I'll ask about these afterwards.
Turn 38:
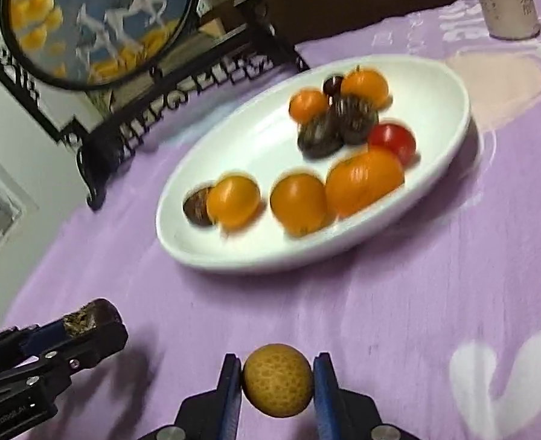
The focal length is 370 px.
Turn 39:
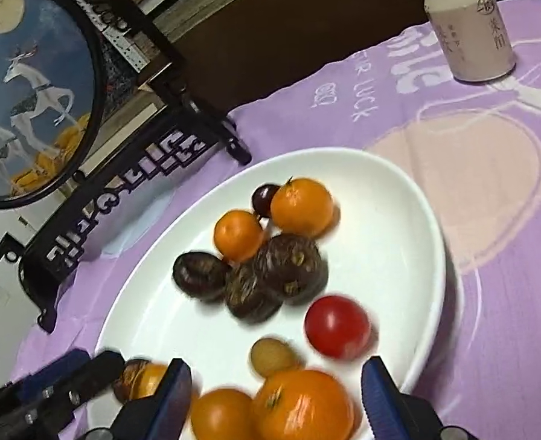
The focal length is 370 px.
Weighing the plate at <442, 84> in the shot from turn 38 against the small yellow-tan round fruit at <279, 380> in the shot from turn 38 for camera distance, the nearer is the small yellow-tan round fruit.
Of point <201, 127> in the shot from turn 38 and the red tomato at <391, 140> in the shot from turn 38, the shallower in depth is the red tomato at <391, 140> in the shot from turn 38.
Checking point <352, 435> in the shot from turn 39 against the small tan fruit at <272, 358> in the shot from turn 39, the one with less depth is point <352, 435> in the shot from turn 39.
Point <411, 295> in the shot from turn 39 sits 0.164 meters from the camera.
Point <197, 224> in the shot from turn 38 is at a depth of 0.287 meters.
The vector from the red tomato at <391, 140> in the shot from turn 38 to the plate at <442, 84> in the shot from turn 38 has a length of 0.084 meters.
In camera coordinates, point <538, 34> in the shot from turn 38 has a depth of 0.290 meters.
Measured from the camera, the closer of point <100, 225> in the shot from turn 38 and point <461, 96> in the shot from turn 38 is point <461, 96> in the shot from turn 38.
